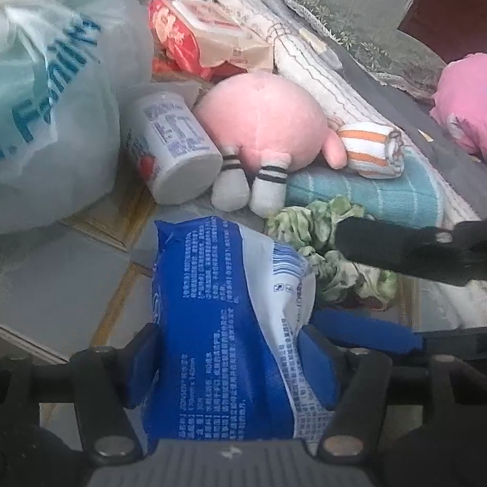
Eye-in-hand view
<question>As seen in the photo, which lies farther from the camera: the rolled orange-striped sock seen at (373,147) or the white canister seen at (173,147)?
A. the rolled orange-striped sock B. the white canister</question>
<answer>A. the rolled orange-striped sock</answer>
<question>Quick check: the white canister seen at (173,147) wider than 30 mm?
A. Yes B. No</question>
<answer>A. Yes</answer>
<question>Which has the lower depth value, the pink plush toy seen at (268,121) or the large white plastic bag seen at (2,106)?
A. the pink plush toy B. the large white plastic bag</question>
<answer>B. the large white plastic bag</answer>
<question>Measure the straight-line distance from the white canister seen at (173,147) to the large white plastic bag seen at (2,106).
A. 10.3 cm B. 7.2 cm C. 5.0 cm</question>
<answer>A. 10.3 cm</answer>
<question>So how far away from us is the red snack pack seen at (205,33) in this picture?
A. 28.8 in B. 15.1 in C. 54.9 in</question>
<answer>B. 15.1 in</answer>
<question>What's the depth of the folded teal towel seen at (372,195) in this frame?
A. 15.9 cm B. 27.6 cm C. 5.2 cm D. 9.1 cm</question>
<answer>B. 27.6 cm</answer>
